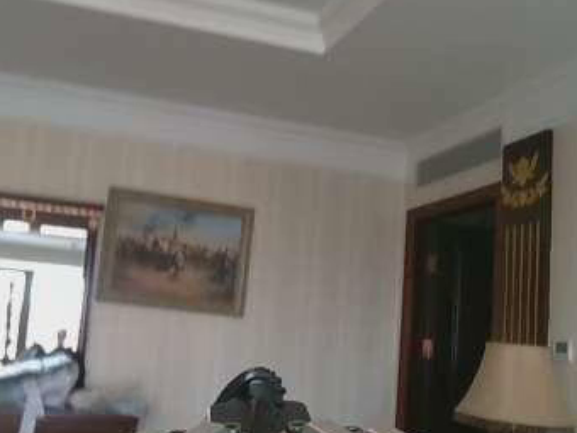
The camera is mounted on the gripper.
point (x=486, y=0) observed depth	252 cm.
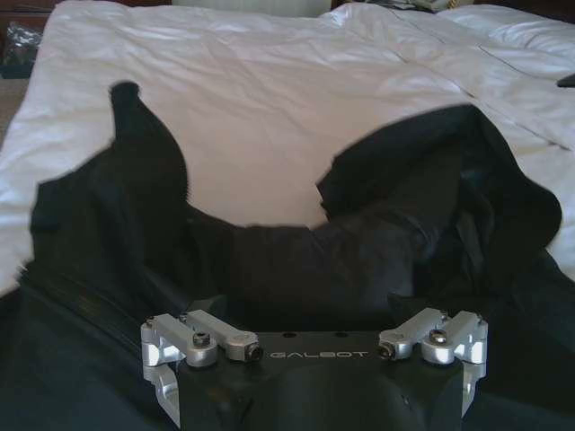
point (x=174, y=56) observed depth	96 cm.
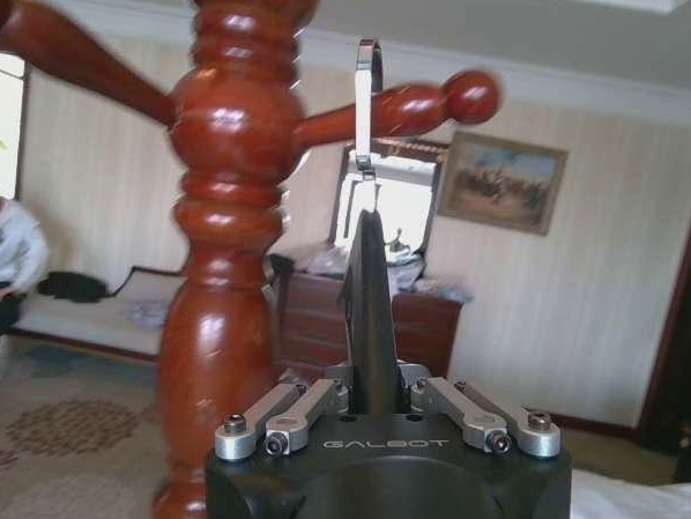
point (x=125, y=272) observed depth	349 cm.
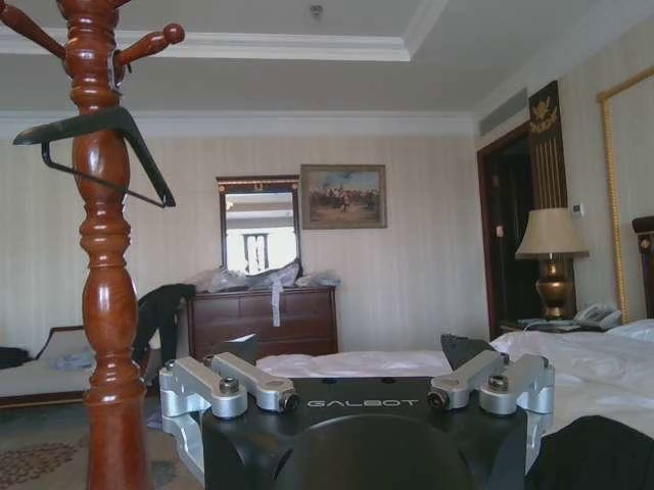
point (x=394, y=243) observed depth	388 cm.
